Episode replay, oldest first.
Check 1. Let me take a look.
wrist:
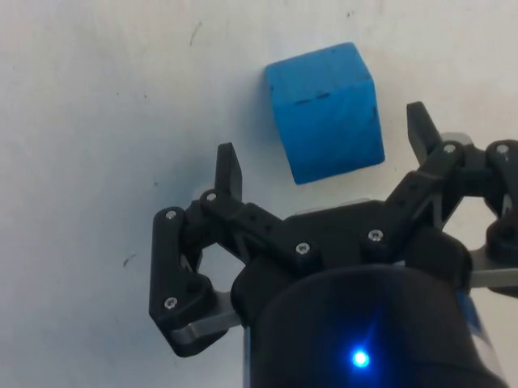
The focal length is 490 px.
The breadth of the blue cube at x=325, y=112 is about 49 millimetres.
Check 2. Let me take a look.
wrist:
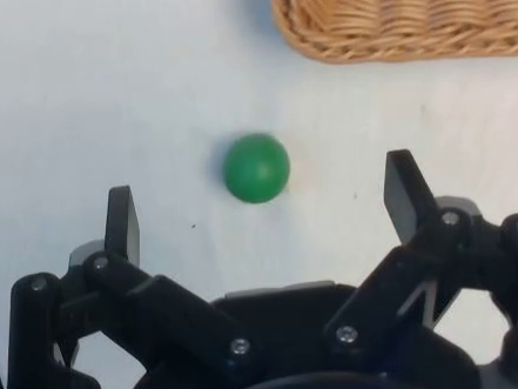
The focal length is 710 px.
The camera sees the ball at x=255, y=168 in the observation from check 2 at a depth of 436 millimetres.
